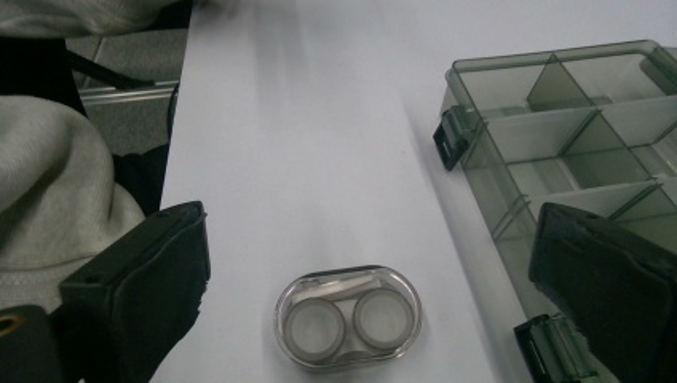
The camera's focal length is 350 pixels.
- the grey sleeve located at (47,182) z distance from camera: 23 cm
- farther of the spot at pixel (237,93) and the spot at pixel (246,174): the spot at pixel (237,93)
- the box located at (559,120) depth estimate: 18 cm
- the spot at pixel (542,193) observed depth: 20 cm
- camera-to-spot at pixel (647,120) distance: 20 cm
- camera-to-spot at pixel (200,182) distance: 21 cm
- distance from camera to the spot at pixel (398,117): 24 cm
